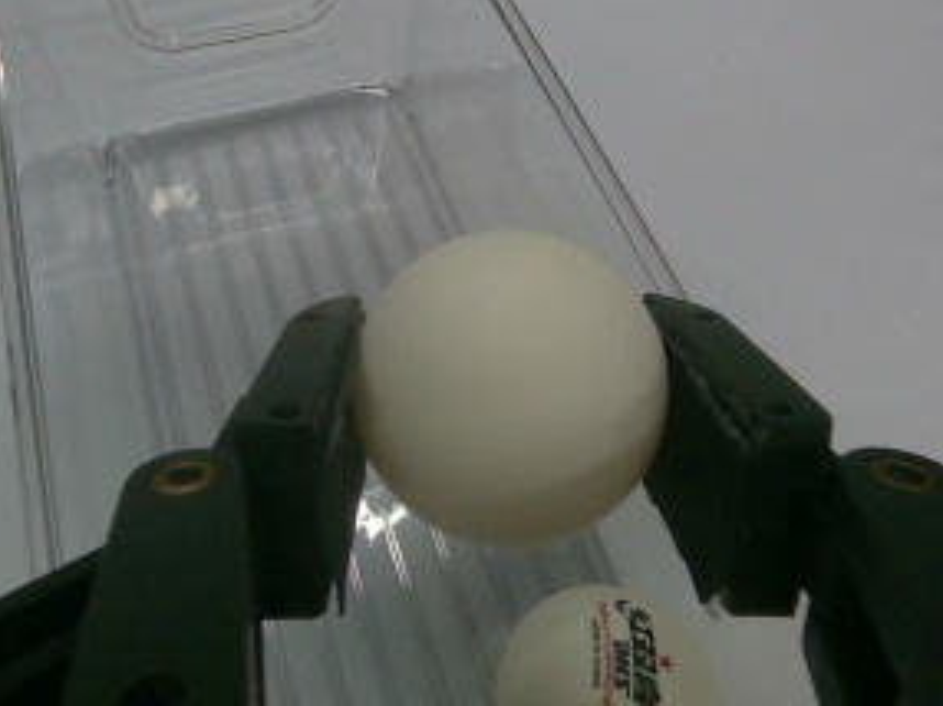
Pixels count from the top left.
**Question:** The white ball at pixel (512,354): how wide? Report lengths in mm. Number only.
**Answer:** 32

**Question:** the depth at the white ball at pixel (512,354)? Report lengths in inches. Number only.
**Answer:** 2.8

